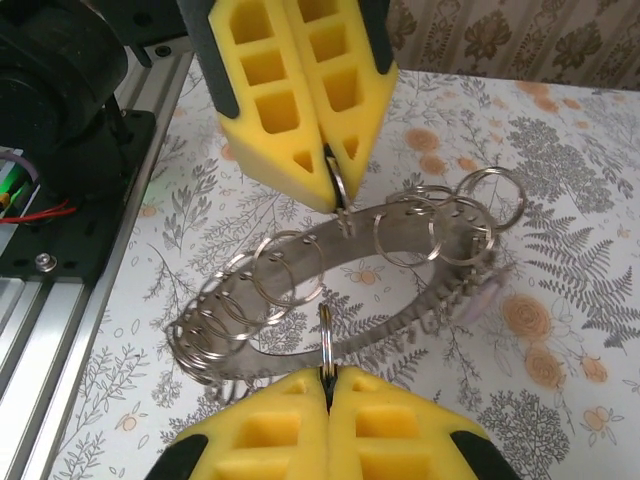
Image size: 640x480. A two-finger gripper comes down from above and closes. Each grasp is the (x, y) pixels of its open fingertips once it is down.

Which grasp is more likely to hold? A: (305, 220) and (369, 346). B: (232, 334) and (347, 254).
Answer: A

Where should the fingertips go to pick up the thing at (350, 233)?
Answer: [[284, 219], [424, 333]]

